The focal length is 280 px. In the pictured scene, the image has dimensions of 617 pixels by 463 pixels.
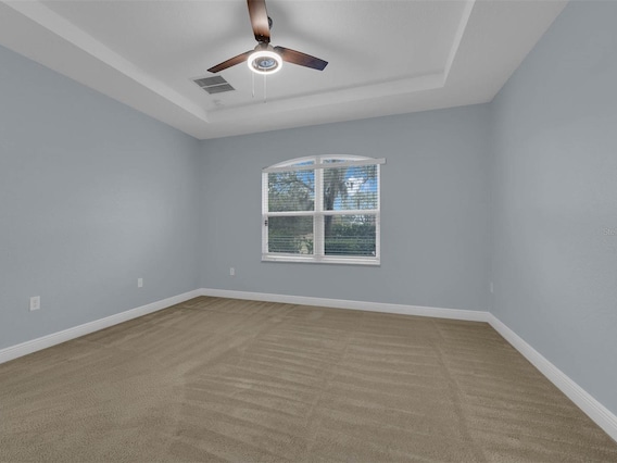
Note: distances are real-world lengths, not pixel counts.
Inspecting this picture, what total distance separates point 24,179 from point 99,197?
713mm

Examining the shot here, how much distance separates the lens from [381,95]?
11.1 feet

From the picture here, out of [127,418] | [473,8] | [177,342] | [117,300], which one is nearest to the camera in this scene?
[127,418]

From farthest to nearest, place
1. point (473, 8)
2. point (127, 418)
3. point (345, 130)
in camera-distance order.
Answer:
point (345, 130) → point (473, 8) → point (127, 418)

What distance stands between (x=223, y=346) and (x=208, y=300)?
1918mm

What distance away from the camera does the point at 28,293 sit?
2463 millimetres

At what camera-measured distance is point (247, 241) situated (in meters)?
4.61

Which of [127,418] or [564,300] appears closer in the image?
[127,418]

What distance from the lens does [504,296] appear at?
3.15m

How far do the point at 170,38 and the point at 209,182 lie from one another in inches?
99.3

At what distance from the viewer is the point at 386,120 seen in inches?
157

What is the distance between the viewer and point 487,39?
2.41 m

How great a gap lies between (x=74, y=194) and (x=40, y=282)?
3.05 feet

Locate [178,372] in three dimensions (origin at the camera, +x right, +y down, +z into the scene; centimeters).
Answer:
(-104, 112, 220)

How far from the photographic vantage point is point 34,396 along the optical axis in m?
1.81

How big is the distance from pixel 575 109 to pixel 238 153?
402 cm

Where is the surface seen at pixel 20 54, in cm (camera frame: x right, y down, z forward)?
(-260, -159, 240)

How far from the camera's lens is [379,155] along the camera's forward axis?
158 inches

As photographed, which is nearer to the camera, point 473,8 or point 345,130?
point 473,8

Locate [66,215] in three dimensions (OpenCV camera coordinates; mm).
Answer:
(-2504, -165, 2784)

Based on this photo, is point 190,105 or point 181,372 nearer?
point 181,372

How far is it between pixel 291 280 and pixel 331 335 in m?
1.47

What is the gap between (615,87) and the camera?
164 cm
